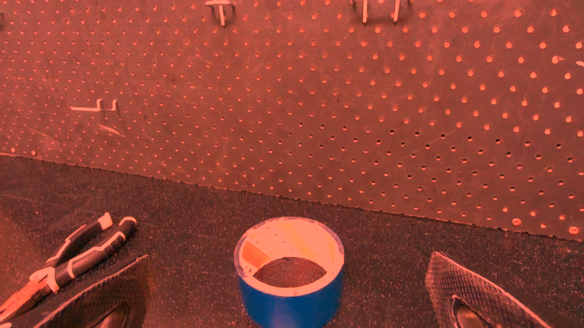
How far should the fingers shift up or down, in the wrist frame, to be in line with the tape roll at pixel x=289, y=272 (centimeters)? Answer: Estimate: 16.1 centimetres down.
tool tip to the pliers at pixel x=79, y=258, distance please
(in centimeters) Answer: 30.1 centimetres away.
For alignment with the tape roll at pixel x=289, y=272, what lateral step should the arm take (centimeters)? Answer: For the tape roll at pixel x=289, y=272: 0.4 centimetres left.
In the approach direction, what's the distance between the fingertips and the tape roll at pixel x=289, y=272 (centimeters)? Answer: 13.9 centimetres forward.
